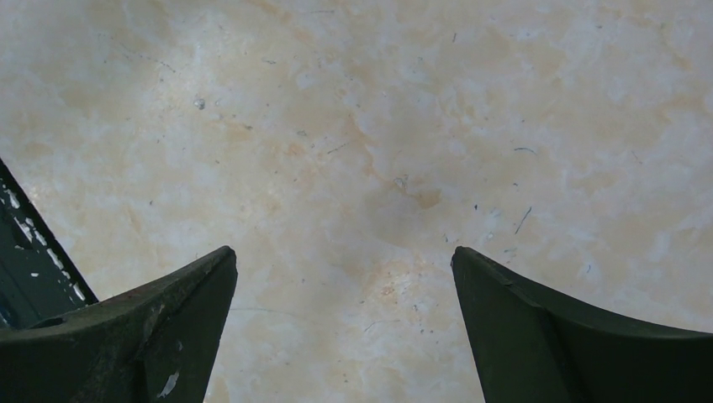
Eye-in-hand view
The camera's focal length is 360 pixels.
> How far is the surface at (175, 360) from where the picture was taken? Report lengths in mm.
96 millimeters
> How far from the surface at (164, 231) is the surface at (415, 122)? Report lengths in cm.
22.1 centimeters
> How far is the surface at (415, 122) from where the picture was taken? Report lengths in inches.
11.2 inches
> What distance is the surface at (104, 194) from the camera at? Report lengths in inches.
11.6 inches
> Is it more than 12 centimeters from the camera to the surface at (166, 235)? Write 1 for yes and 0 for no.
1
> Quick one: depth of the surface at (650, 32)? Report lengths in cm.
27.4 centimeters
